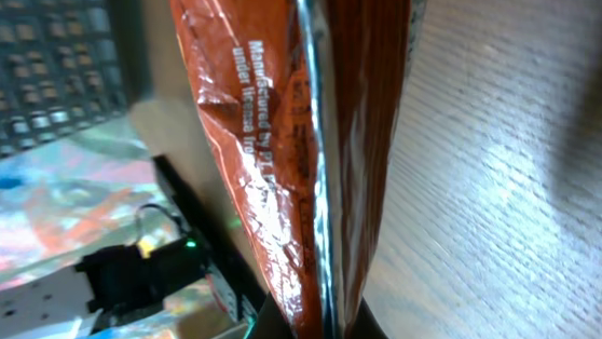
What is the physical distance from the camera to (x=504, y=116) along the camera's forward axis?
12.4cm

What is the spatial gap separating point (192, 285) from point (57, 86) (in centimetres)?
31.3

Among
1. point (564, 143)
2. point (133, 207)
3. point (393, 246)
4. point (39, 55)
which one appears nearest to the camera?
point (564, 143)

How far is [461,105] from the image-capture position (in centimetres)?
13.6

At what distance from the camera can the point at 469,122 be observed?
0.136 m

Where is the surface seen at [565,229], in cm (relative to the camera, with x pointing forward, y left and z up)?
(11.9, -9.2, -2.1)

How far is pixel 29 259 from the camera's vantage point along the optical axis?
3.318 feet

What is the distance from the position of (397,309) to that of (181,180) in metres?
0.419

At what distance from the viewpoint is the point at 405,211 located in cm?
18.0

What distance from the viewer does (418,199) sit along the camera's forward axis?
0.170m

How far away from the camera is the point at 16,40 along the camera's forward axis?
0.401 metres

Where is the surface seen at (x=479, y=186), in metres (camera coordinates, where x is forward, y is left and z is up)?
(0.141, -0.073, -0.007)

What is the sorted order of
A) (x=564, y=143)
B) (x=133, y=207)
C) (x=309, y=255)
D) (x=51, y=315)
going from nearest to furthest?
1. (x=309, y=255)
2. (x=564, y=143)
3. (x=51, y=315)
4. (x=133, y=207)

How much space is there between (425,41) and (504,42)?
0.102 feet

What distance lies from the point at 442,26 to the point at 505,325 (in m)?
0.130

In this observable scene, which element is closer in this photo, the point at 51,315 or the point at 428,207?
the point at 428,207

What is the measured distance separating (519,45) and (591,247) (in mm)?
71

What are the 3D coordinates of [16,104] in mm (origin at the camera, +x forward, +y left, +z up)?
(434, 353, 81)

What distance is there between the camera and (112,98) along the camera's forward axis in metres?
0.500

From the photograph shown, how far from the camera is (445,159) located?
0.150 meters

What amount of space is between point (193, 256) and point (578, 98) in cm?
44.2

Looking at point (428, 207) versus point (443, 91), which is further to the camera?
point (428, 207)

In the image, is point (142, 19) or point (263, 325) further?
point (142, 19)
